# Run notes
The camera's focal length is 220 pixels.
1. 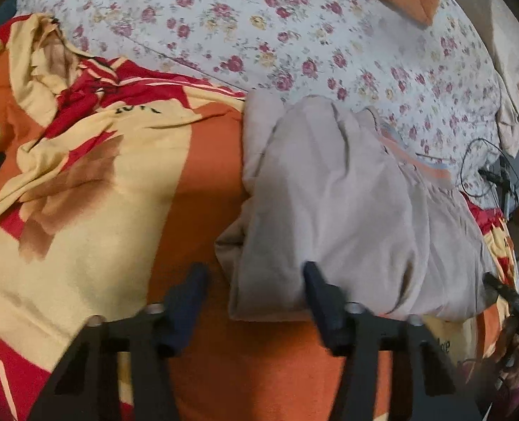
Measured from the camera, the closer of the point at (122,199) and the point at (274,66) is the point at (122,199).
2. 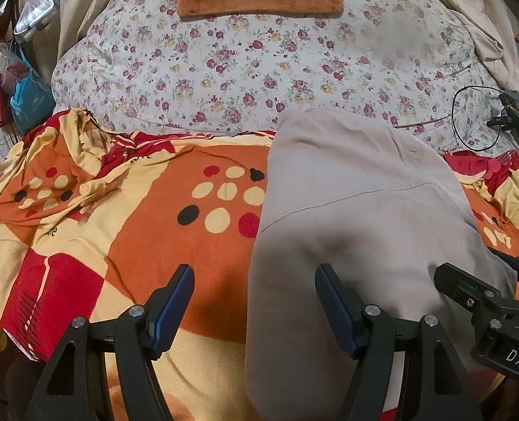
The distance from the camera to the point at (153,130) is 0.451 m.
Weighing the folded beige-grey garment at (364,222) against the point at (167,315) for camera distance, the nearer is the point at (167,315).
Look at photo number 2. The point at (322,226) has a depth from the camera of 0.154 m.
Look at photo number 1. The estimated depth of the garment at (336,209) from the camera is 0.130 m.
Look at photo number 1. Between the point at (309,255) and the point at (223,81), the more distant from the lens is the point at (223,81).
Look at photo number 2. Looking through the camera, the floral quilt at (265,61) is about 0.396 m away.
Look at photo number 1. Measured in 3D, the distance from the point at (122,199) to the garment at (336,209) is 0.137 m.
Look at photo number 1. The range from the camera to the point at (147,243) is 0.115 m.
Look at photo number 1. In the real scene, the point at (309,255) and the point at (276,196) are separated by 0.037 m, point to point.
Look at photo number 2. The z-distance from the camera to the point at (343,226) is 0.149 m.
